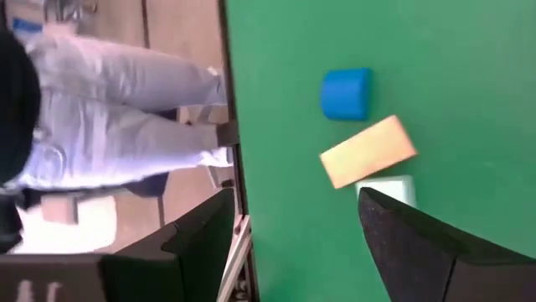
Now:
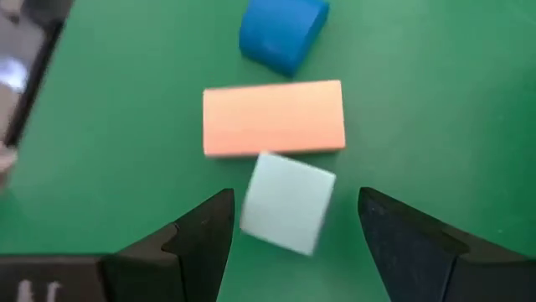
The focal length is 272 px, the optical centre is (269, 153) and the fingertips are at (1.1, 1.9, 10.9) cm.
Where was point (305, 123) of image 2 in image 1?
[385, 149]
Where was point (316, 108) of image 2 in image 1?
[387, 137]
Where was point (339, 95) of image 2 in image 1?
[398, 123]
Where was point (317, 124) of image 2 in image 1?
[393, 146]
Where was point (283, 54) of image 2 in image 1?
[353, 113]
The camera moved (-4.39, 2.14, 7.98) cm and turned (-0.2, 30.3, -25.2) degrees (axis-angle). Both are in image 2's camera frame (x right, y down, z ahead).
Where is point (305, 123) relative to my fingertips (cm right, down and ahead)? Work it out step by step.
Match in image 1: (385, 149)
Lens distortion: small
With the camera's turn undone = (385, 149) rotated by (0.2, -30.3, 25.2) degrees = (231, 164)
Disparity in x = 231 - 305 = -74 px
Pixels from centre = 231 - 269 = -38 px
Depth = (focal length * move right - pixels from centre * move ahead) / disparity = (272 * (-4.39) - (-38) * 7.98) / (-74) = (-1194.08 - (-303.24)) / (-74) = -890.84 / (-74) = 12.0 cm
Right of the camera = (x - centre x) * depth / focal length = (305 - 269) * 12.0 / 272 = 1.6 cm
Down from the camera = (y - centre y) * depth / focal length = (123 - 153) * 12.0 / 272 = -1.3 cm
From the fingertips = (right, down, depth) - fingertips = (1.6, -1.3, 12.0) - (1.1, 1.9, 10.9) = (0.5, -3.2, 1.1) cm
Would the fingertips close on that exact spot? no
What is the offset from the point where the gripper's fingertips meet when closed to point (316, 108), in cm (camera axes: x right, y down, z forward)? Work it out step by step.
Match in image 1: (387, 137)
Lens distortion: small
With the camera's turn undone = (387, 137) rotated by (0.2, -30.3, 25.2) degrees = (237, 155)
Disparity in x = 237 - 316 = -79 px
Pixels from centre = 237 - 269 = -32 px
Depth = (focal length * move right - pixels from centre * move ahead) / disparity = (272 * (-4.39) - (-32) * 7.98) / (-79) = (-1194.08 - (-255.36)) / (-79) = -938.72 / (-79) = 11.9 cm
Right of the camera = (x - centre x) * depth / focal length = (316 - 269) * 11.9 / 272 = 2.1 cm
Down from the camera = (y - centre y) * depth / focal length = (108 - 153) * 11.9 / 272 = -2.0 cm
From the fingertips = (right, down, depth) - fingertips = (2.1, -2.0, 11.9) - (1.1, 1.9, 10.9) = (1.0, -3.9, 1.0) cm
Would the fingertips close on that exact spot? no
